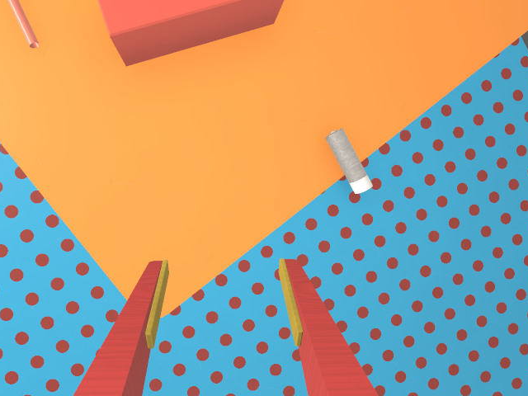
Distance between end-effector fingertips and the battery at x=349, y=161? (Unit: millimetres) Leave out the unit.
147
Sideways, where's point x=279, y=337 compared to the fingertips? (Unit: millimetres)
43 right
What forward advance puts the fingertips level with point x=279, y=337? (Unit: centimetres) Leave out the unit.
5.7
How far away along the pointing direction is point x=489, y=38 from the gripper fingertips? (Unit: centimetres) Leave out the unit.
18.3
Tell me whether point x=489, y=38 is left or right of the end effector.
right
